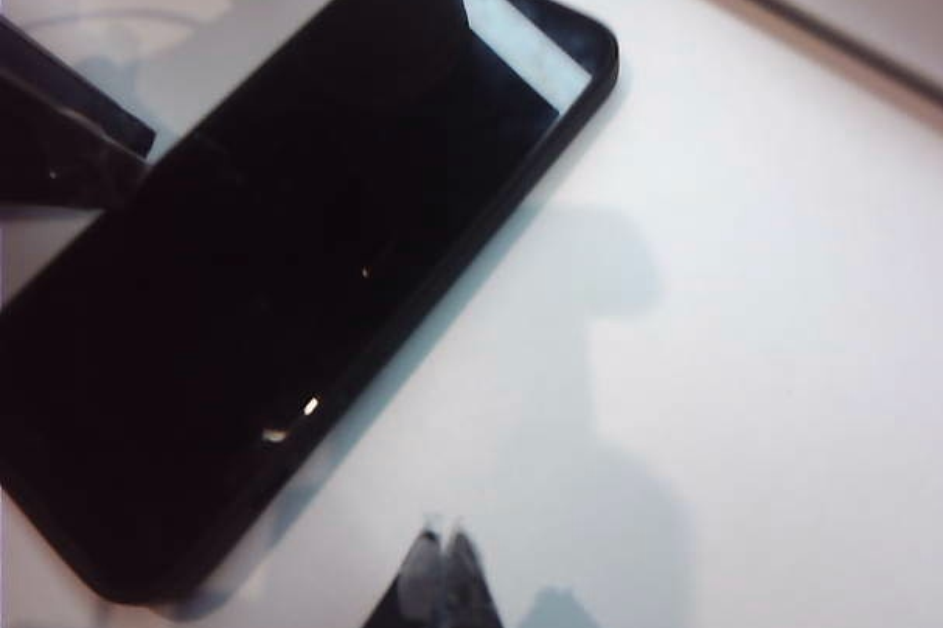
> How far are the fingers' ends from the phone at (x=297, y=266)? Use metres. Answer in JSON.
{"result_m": 0.078}
